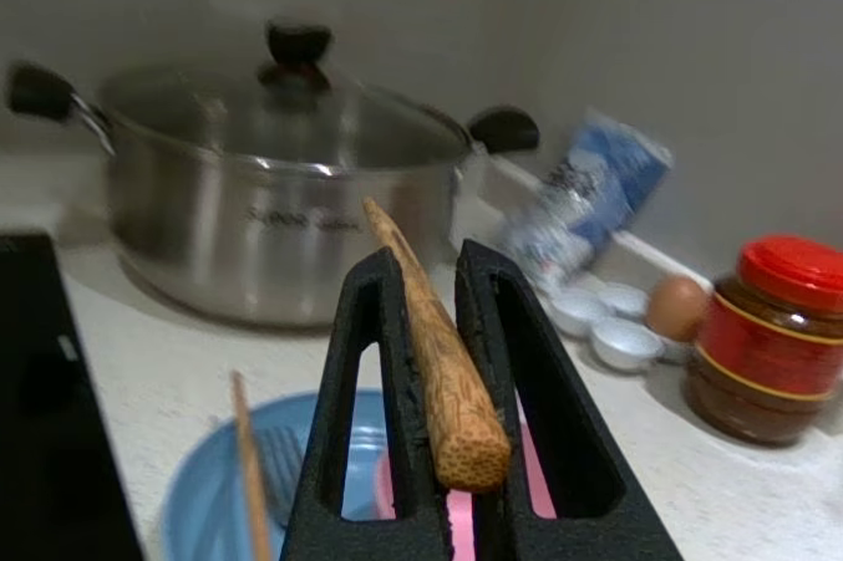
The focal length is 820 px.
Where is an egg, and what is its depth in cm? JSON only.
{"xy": [679, 300], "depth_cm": 56.1}
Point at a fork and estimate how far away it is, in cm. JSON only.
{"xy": [280, 449], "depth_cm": 38.6}
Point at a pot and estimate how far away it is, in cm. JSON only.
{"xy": [253, 157], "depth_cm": 46.1}
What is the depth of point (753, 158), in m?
0.581
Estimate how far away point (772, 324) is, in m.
0.459
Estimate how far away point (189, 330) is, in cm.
51.1
